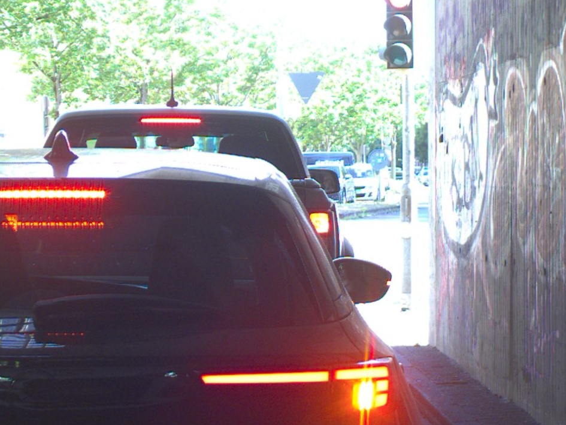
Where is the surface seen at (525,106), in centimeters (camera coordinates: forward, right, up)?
(1207, 142, 61)

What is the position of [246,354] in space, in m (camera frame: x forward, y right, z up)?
(4.43, -0.08, -0.30)

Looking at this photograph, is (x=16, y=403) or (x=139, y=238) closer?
(x=16, y=403)

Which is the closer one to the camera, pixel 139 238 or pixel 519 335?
pixel 139 238

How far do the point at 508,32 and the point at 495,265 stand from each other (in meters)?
1.54

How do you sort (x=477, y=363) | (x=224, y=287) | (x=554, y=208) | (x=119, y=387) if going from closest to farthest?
(x=119, y=387)
(x=224, y=287)
(x=554, y=208)
(x=477, y=363)

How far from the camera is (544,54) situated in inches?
447

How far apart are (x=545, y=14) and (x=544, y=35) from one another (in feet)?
0.40

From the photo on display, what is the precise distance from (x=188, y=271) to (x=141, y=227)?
0.55ft

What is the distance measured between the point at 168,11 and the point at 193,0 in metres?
11.4

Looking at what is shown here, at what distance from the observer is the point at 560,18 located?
10.8 meters

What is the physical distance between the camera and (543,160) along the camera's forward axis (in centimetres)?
1143

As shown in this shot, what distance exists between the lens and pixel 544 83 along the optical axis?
11303mm

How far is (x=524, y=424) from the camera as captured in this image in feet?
36.4

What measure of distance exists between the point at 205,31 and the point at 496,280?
217 ft

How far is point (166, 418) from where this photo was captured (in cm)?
430

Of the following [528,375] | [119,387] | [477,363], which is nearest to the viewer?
[119,387]

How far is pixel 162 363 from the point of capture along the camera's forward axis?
438 cm

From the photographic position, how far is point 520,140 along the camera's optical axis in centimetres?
1217

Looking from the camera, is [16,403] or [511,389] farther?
[511,389]

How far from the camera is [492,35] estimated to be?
1359 cm

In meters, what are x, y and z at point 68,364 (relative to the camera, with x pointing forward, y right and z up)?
(4.34, -0.45, -0.32)

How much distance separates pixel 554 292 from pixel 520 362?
3.99ft
